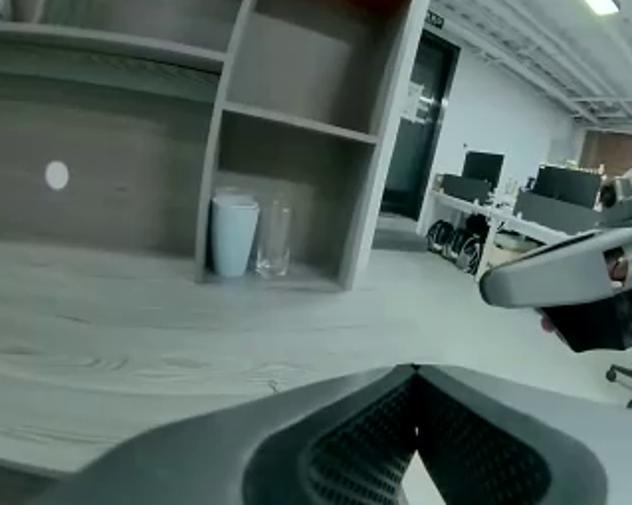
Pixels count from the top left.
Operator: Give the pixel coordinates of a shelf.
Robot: (298, 58)
